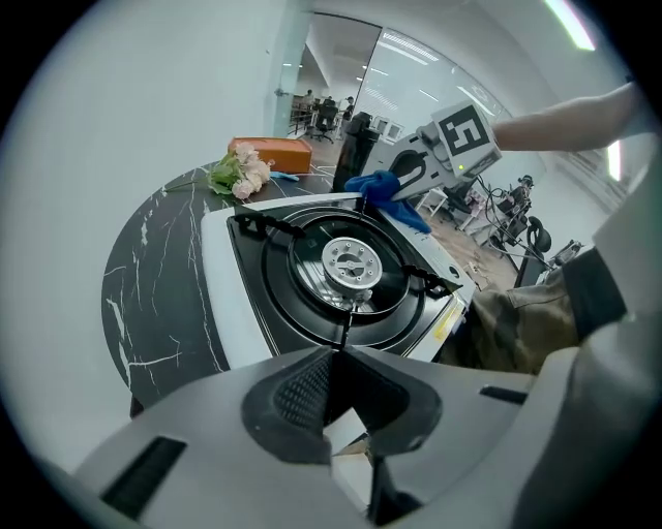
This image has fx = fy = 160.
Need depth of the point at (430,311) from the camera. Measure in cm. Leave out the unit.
15.4
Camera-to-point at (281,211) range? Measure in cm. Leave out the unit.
17.4
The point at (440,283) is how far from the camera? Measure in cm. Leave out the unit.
16.9
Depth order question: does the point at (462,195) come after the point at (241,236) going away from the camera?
Yes.
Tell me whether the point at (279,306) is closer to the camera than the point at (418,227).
Yes.
